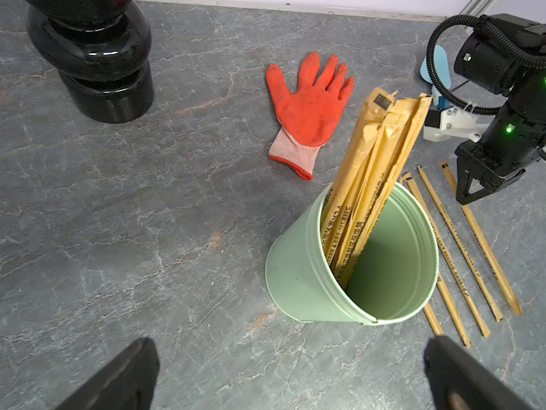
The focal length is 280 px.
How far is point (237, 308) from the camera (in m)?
0.30
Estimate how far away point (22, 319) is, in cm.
25.0
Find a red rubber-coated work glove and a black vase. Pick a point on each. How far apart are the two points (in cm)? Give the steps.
Red rubber-coated work glove: at (308, 111), depth ≈ 42.4 cm
Black vase: at (87, 28), depth ≈ 24.1 cm
Gap across the image ≈ 20.7 cm
Depth gap = 42.4 - 24.1 = 18.3 cm
Distance = sqrt(gap across the image^2 + depth gap^2) = sqrt(20.7^2 + 18.3^2) = 27.6 cm
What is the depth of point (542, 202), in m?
0.53
